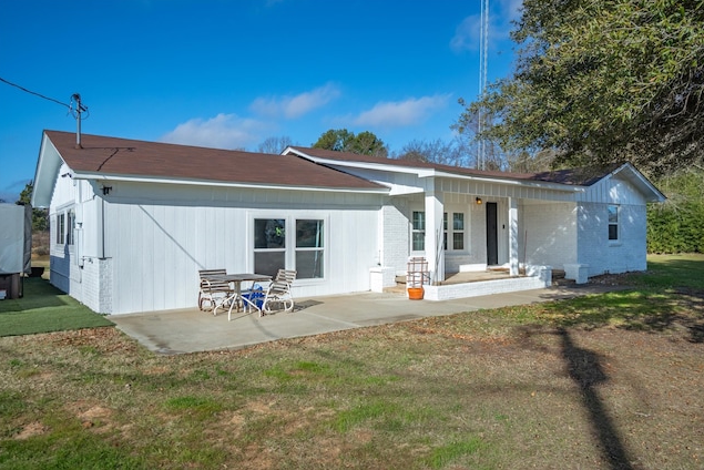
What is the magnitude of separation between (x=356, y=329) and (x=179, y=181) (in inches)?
191

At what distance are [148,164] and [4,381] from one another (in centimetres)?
615

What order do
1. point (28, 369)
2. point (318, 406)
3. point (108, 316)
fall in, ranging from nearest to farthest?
1. point (318, 406)
2. point (28, 369)
3. point (108, 316)

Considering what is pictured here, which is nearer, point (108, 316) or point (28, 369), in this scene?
point (28, 369)

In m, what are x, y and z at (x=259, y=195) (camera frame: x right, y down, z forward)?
(-2.13, -0.91, 11.71)

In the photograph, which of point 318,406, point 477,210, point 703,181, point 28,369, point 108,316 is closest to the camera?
point 318,406

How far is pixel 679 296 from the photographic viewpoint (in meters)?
12.2

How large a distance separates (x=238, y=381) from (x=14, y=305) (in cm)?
832

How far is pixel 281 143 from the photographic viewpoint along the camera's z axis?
2051 inches

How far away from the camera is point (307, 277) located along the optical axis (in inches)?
496

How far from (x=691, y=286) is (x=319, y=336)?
39.0ft

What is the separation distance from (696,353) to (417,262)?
6855mm

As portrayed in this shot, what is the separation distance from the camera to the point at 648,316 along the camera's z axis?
9672 mm

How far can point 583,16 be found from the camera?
729 cm

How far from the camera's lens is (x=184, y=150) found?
13.9 meters

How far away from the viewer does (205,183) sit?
35.0 ft

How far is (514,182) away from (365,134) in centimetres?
2906

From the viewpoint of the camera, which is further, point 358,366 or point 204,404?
point 358,366

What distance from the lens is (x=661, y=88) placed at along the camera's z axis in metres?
6.00

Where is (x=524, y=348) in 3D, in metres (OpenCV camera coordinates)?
(2.49, 1.64, 7.28)

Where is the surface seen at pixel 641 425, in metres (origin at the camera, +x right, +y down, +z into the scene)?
(2.54, 1.67, 4.44)

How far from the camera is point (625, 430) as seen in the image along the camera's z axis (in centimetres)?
432

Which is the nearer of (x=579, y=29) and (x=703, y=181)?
(x=579, y=29)
